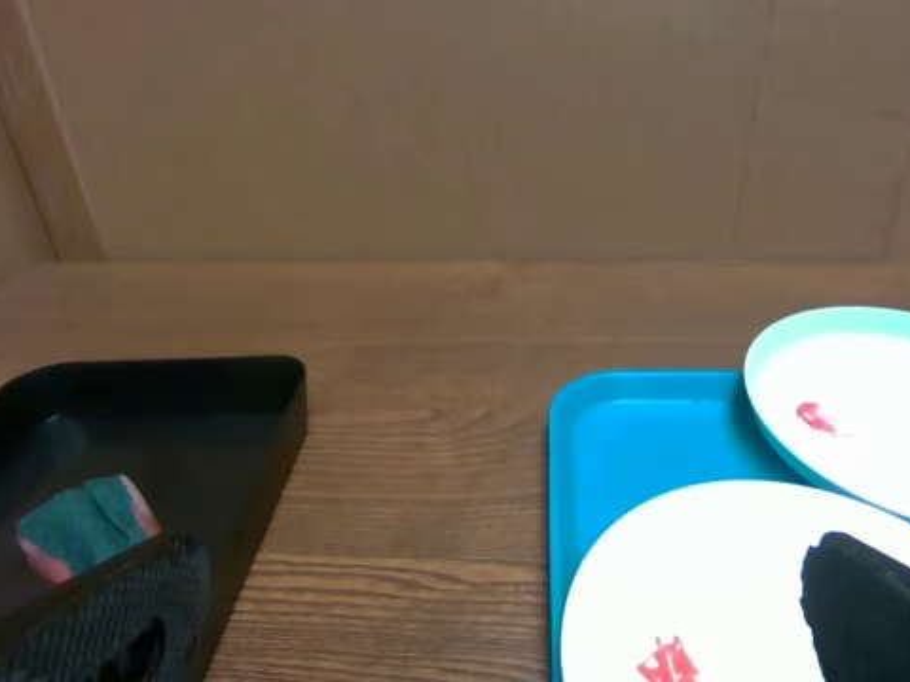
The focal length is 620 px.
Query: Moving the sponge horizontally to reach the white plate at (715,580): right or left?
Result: right
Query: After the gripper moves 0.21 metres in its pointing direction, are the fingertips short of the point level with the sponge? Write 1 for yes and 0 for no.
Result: 0
